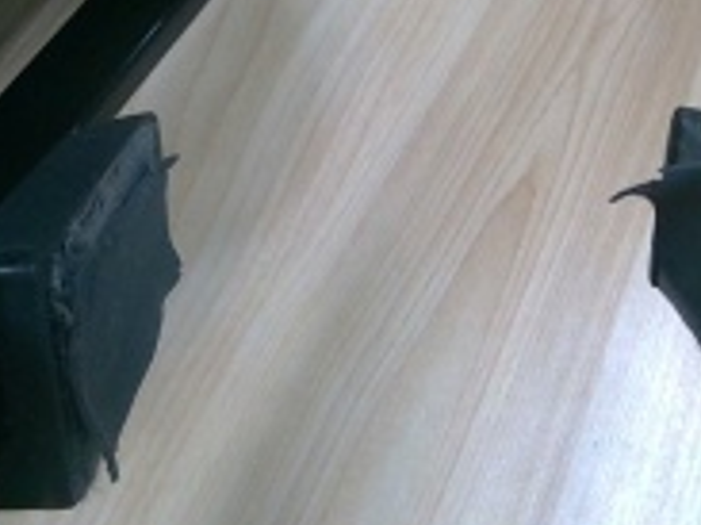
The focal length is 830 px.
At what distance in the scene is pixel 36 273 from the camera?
0.236ft

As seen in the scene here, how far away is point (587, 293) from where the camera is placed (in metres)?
0.245

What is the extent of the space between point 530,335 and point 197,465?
97 millimetres

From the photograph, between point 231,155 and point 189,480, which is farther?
point 231,155

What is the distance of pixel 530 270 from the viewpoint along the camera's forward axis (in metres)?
0.247

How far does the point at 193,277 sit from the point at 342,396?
0.054 metres

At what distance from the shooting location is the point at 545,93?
27.4 centimetres

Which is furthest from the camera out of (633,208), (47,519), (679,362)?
(633,208)

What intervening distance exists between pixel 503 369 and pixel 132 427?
0.330 feet

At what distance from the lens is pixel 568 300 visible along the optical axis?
243mm

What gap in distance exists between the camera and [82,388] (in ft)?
0.262

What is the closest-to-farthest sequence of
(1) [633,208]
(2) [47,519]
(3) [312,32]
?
(2) [47,519], (1) [633,208], (3) [312,32]

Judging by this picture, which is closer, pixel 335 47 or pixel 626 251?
pixel 626 251

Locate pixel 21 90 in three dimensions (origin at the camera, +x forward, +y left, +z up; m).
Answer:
(0.252, 0.102, 0.053)

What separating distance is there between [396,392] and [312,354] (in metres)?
0.025

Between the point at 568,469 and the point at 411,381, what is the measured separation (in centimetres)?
4.7

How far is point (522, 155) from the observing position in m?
0.264

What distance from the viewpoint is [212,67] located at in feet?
0.888

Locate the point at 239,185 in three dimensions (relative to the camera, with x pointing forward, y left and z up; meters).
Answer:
(0.252, 0.034, 0.024)

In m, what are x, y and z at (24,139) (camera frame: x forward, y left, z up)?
(0.245, 0.097, 0.037)

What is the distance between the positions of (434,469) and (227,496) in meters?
0.053

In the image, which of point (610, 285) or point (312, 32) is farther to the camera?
point (312, 32)

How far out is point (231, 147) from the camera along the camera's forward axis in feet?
0.845
